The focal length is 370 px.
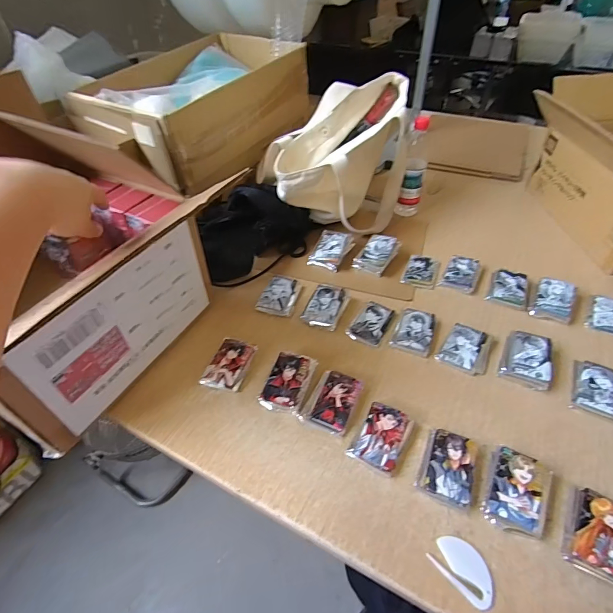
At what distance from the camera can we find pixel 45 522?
100.6cm

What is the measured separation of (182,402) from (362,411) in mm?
271

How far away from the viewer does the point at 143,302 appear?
537 millimetres

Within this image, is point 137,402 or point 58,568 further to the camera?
point 58,568

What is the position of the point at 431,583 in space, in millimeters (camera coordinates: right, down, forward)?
(138, 304, 411)

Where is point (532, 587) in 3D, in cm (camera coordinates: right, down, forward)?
(24.6, 30.6, 40.7)

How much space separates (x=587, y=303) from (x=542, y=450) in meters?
0.329

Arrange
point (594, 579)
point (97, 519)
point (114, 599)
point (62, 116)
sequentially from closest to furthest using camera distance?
point (594, 579) < point (62, 116) < point (114, 599) < point (97, 519)

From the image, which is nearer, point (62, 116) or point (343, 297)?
point (343, 297)

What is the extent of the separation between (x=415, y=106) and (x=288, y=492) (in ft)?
3.672

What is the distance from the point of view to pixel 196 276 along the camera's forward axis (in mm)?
620

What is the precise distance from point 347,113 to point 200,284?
1.572ft

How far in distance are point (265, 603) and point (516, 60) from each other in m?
2.526

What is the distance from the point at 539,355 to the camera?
1.872 feet

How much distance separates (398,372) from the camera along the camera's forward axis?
59.5 cm

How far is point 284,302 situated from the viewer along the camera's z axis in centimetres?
68.3

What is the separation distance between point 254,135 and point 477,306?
0.621 m

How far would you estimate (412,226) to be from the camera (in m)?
0.874

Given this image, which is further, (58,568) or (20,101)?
(58,568)

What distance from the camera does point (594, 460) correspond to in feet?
1.610

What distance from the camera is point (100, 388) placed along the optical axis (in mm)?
517

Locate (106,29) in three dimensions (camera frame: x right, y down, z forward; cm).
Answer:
(-63.3, -87.8, 117.6)

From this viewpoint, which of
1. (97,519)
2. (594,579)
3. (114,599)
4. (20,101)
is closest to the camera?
(594,579)
